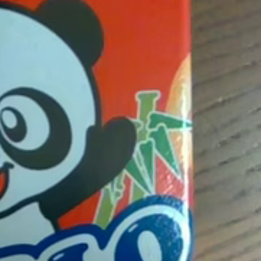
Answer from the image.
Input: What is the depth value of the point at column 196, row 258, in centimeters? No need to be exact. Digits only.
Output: 13
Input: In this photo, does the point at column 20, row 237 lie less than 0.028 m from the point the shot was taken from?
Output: No
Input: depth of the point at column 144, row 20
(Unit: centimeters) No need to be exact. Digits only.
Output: 7
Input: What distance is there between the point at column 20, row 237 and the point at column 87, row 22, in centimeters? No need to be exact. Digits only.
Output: 3
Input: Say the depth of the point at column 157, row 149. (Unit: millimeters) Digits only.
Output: 72
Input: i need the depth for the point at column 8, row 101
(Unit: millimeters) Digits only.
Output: 62
